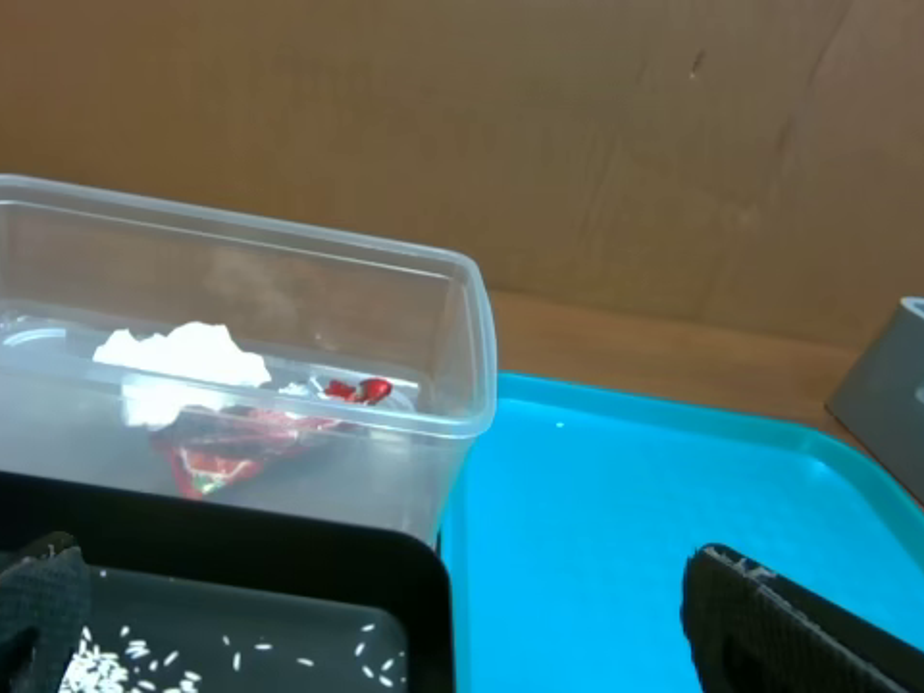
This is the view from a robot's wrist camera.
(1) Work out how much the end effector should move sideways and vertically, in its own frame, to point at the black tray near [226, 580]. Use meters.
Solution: Move 0.072 m left and 0.142 m down.
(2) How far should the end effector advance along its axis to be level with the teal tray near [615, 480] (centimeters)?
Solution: Close to 24.4 cm.
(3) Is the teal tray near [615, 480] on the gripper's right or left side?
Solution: I'm going with right.
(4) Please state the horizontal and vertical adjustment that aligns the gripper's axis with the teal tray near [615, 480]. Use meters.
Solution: Shift 0.141 m right and 0.174 m down.
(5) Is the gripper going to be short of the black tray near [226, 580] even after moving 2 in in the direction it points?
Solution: yes
